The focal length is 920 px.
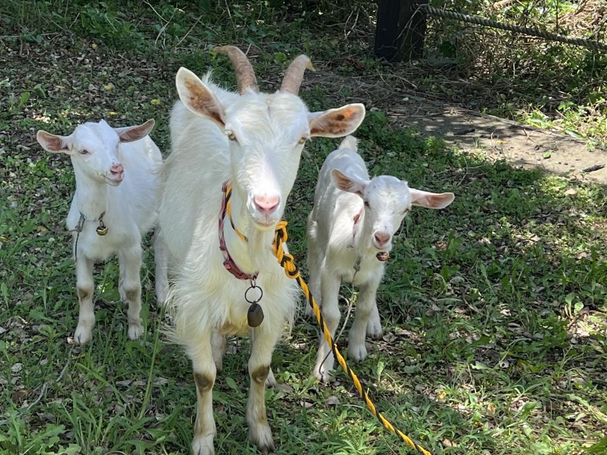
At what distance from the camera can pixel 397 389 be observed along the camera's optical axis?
3.98m

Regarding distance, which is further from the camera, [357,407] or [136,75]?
[136,75]

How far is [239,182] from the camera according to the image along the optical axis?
2.93m

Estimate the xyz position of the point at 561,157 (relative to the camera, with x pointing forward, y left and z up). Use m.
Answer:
(6.04, -1.63, 0.45)

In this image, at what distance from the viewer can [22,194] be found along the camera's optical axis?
5203mm

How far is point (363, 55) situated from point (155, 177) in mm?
3503

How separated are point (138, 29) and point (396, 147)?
269 cm

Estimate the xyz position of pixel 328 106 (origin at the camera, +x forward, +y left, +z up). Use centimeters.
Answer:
(637, -17, 83)

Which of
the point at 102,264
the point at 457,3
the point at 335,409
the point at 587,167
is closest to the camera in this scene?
the point at 335,409

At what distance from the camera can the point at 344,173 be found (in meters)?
4.08

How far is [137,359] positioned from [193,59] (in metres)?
3.61

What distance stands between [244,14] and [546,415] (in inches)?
204

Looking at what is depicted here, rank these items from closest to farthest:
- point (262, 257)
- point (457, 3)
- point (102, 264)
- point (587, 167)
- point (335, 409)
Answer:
point (262, 257), point (335, 409), point (102, 264), point (587, 167), point (457, 3)

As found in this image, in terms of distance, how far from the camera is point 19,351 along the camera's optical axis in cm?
392

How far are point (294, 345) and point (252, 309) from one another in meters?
0.98

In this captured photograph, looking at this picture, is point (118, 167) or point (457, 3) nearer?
point (118, 167)

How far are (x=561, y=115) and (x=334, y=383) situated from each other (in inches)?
140

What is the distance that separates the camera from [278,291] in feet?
11.0

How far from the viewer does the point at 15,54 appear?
6.90 meters

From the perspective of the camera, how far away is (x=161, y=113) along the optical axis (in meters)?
6.30

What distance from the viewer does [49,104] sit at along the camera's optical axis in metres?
6.31

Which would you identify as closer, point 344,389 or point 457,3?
point 344,389

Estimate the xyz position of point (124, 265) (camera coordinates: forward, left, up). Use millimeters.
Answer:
(4154, 819, -173)
